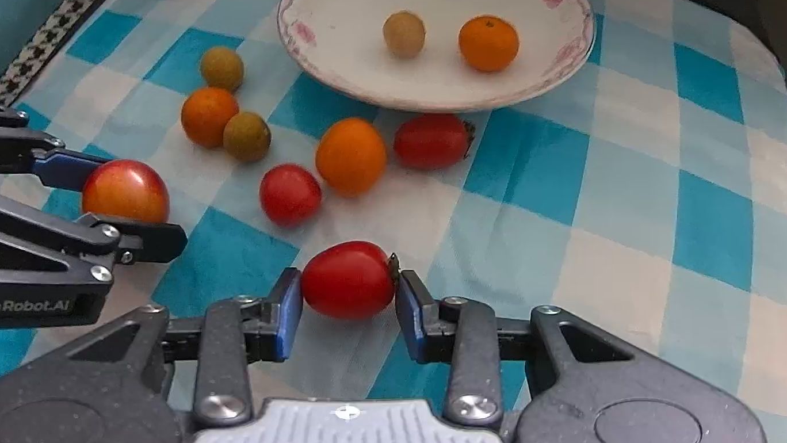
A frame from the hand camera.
Taking the red cherry tomato at (346, 280) as reference, the yellow-green fruit at (221, 65) appears on the left side in the photo.
In image terms, the vertical direction the yellow-green fruit at (221, 65) must move to reach the red cherry tomato at (346, 280) is down.
the red cherry tomato at (346, 280) is the destination; in depth from the camera, the yellow-green fruit at (221, 65) goes closer
Seen from the camera, the offset of the orange fruit at (352, 151) from the yellow-green fruit at (221, 65) is 0.08m to the right, 0.06m down and 0.05m back.
